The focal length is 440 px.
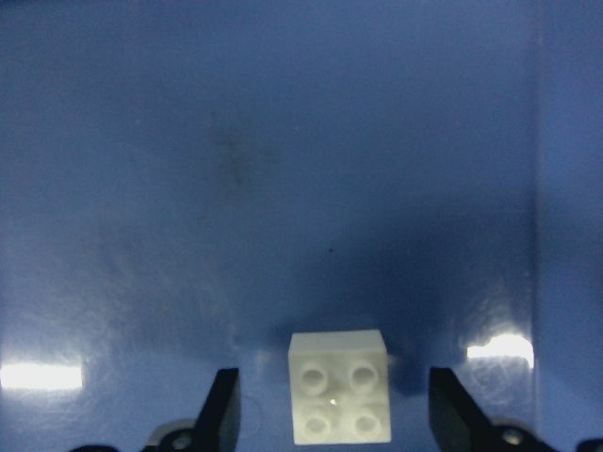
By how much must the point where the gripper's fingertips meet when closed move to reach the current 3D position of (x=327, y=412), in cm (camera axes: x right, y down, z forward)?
(-0.5, 0.5, -1.4)

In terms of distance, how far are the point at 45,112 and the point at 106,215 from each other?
43 millimetres

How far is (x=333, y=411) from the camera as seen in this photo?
147 mm

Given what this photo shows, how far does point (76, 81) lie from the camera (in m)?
0.157

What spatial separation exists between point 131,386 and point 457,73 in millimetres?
166

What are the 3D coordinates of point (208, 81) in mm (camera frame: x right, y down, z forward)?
(-34, -52, 155)

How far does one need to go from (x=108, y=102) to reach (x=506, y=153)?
142 mm

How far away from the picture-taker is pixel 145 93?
0.513 ft

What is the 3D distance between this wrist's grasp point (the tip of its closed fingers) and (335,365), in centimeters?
1.9

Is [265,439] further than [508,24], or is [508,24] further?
[265,439]

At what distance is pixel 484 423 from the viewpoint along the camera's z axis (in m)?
0.115

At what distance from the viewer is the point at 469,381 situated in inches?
6.31

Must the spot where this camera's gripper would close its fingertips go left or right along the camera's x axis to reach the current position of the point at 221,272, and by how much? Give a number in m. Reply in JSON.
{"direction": "left", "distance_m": 0.043}

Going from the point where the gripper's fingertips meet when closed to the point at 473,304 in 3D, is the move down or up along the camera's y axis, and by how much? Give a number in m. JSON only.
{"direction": "up", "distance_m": 0.030}

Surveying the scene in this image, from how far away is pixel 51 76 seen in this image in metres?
0.158

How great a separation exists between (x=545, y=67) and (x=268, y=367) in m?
0.144

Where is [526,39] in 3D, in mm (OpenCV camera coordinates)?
(75, -64, 147)

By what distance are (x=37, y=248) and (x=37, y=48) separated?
0.239ft

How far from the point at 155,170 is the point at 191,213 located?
20 millimetres

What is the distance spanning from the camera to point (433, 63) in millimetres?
150

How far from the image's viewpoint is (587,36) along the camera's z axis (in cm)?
13.9

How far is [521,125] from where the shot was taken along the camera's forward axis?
0.150 metres

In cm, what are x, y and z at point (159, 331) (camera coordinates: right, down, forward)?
(-5.4, 3.9, 16.5)

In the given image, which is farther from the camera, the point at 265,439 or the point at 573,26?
the point at 265,439
